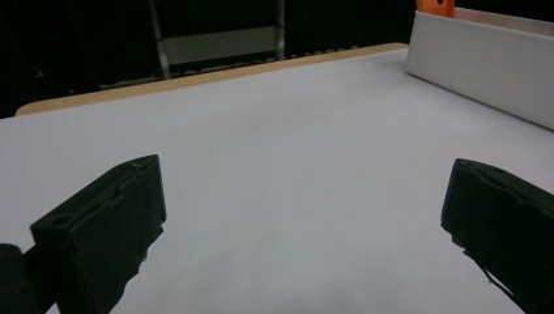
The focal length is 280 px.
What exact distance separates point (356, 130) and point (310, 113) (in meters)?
0.063

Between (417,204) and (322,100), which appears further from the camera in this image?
(322,100)

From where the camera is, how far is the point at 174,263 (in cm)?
18.3

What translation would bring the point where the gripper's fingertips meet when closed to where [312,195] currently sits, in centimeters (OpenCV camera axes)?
(2.0, 2.4, 12.3)

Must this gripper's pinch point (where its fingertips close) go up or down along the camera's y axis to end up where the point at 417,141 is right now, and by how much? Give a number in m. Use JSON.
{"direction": "up", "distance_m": 0.024}

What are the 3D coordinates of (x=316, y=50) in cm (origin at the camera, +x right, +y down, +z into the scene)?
(36.2, -97.7, 258.7)

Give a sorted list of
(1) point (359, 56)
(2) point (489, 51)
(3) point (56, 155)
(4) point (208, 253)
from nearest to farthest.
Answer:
(4) point (208, 253)
(3) point (56, 155)
(2) point (489, 51)
(1) point (359, 56)

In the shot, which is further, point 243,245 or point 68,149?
point 68,149

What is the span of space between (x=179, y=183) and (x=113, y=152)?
0.091 m

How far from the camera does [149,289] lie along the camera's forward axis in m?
0.169

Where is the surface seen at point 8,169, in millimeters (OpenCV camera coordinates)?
(-241, 11, 253)

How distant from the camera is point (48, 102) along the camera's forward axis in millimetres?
410

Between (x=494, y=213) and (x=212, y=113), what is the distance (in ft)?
1.050

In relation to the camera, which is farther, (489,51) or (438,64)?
(438,64)

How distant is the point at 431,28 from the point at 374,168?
0.279m

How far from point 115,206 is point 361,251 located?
0.168 metres

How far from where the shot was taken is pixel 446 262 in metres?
0.188

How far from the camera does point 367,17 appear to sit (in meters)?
1.477

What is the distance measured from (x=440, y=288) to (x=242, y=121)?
0.250 meters

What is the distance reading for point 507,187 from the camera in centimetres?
6.8

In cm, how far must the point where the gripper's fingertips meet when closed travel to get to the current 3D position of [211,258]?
10.9

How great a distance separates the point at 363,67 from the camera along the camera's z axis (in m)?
0.500

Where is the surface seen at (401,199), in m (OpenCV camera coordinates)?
(0.103, 0.035, 0.235)

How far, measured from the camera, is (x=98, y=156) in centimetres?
27.4

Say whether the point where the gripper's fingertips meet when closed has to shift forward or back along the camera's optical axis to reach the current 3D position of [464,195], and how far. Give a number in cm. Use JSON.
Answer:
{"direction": "back", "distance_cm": 3.4}

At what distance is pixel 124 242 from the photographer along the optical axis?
0.070 meters

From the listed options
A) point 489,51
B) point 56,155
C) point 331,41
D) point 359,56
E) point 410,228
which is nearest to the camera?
point 410,228
